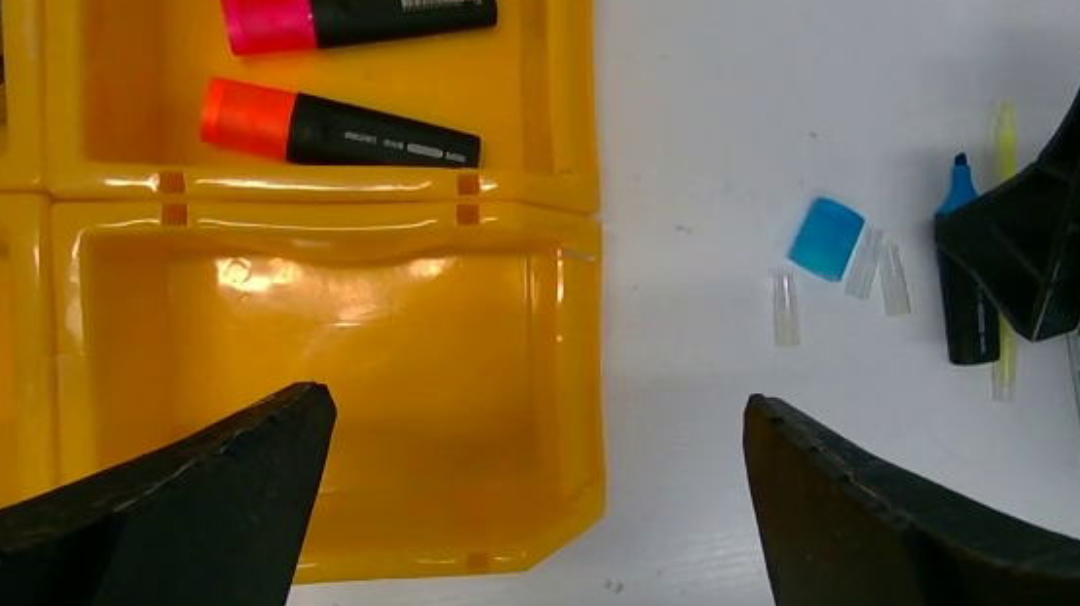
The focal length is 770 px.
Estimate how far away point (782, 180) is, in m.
0.35
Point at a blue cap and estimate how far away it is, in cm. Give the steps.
Pixel: (829, 234)
Edges: (812, 271), (842, 205)
Span in pixels = √((842 - 812)² + (271 - 205)²) = 72 px
Physical span ≈ 3.2 cm
Distance = focal length × physical span / span in pixels = 770 × 3.2 / 72 = 34.2 cm
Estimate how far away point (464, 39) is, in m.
0.32
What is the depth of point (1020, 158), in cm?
37.3
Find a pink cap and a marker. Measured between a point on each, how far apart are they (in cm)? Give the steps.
Pink cap: pixel (266, 16), depth ≈ 28.8 cm
Marker: pixel (258, 119), depth ≈ 28.7 cm
Offset in the image plane ≈ 4.0 cm
Depth offset = 28.8 - 28.7 = 0.1 cm
Distance = √(offset in the image plane² + depth offset²) = √(4.0² + 0.1²) = 4.0 cm
